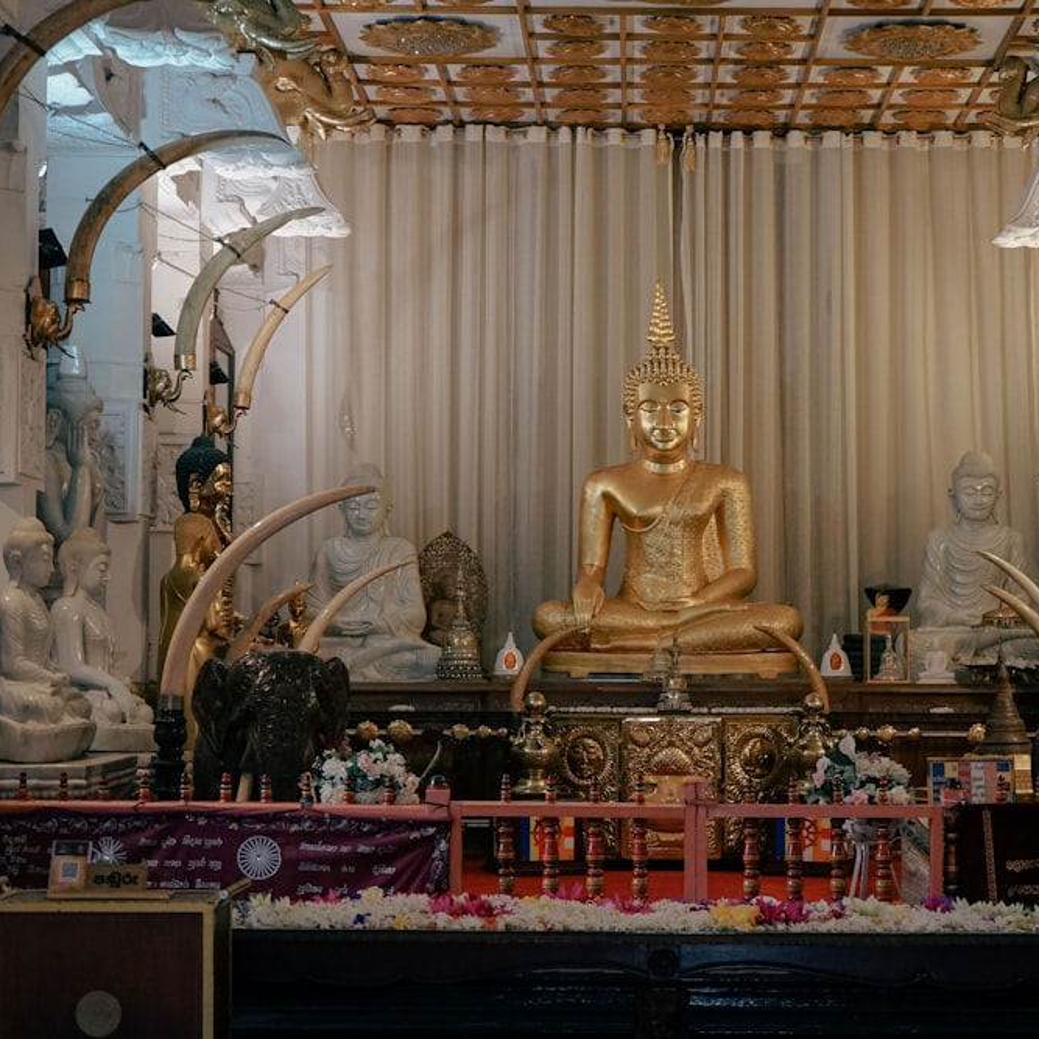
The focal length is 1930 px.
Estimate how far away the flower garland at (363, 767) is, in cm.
602.3
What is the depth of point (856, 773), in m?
6.074
